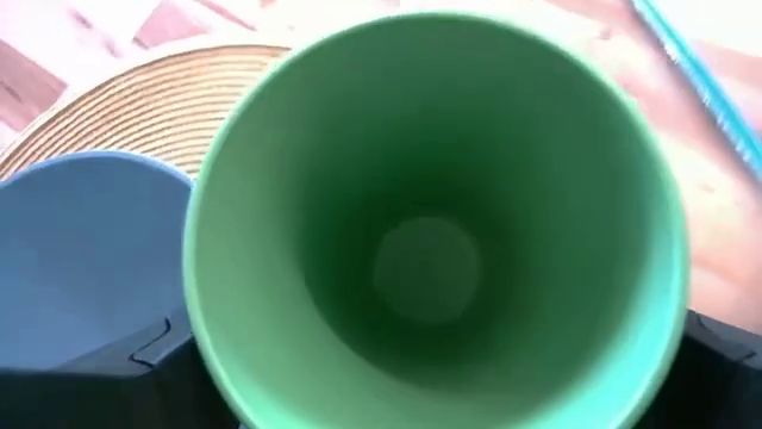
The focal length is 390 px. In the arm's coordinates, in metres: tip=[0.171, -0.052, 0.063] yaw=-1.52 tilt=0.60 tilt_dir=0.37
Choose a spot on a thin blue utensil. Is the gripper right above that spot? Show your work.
Thin blue utensil: pixel (734, 126)
Where the gripper would land: (445, 288)
Error right in the picture ~ 0.139 m
Error up in the picture ~ 0.076 m
Picture right, in the arm's axes = (cos(yaw), sin(yaw)) = (cos(-1.52), sin(-1.52)) = (0.051, -0.999)
Picture up, in the arm's axes = (-sin(yaw), cos(yaw)) = (0.999, 0.051)
Move = error right * picture right + error up * picture up = 0.139 * (0.051, -0.999) + 0.076 * (0.999, 0.051) = (0.083, -0.135) m
Target = tip + move = (0.171, -0.052) + (0.083, -0.135) = (0.254, -0.187) m
Length of the move = sqrt(0.083**2 + (-0.135)**2) = 0.158 m
Lined up (within 0.02 m)? 0.158 >= 0.02, so no
